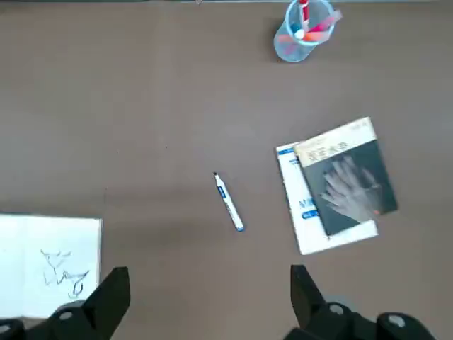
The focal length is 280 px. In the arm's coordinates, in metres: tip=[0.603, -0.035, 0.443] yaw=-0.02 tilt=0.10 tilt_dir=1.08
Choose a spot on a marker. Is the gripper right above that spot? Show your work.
Marker: at (221, 185)
Where the gripper would land: (214, 191)
Error right in the picture ≈ 0.014 m
Error up in the picture ≈ 0.012 m
Picture right, in the arm's axes = (cos(yaw), sin(yaw)) = (cos(-0.02), sin(-0.02)) = (1.000, -0.020)
Picture up, in the arm's axes = (-sin(yaw), cos(yaw)) = (0.020, 1.000)
Move = error right · picture right + error up · picture up = 0.014 · (1.000, -0.020) + 0.012 · (0.020, 1.000) = (0.014, 0.012) m
New position = tip + move = (0.603, -0.035) + (0.014, 0.012) = (0.617, -0.023) m
Distance to move = √(0.014² + 0.012²) = 0.018 m
Lined up (within 0.02 m)? 0.018 < 0.02, so yes
